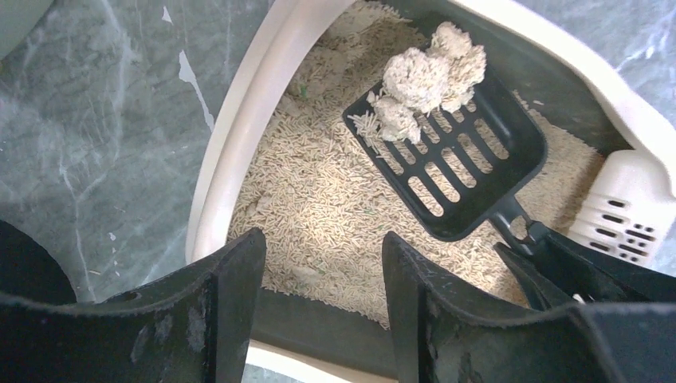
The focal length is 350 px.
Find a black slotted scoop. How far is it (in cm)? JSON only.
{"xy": [486, 203], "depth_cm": 22.9}
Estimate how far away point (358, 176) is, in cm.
27.5
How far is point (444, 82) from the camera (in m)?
0.192
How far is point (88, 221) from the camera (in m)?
0.253
